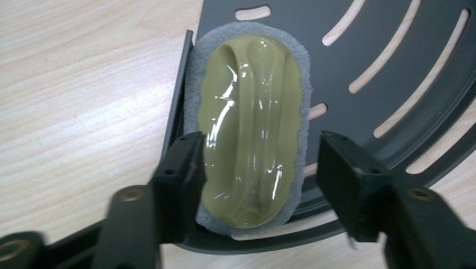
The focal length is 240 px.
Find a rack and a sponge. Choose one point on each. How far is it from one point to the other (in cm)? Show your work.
Rack: at (393, 72), depth ≈ 18.4 cm
Sponge: at (253, 129), depth ≈ 13.6 cm
Gap across the image ≈ 11.9 cm
Depth gap = 18.4 - 13.6 = 4.8 cm
Distance = √(gap across the image² + depth gap²) = √(11.9² + 4.8²) = 12.8 cm
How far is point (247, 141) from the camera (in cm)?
13.7
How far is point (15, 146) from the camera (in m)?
0.165
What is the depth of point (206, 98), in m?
0.143
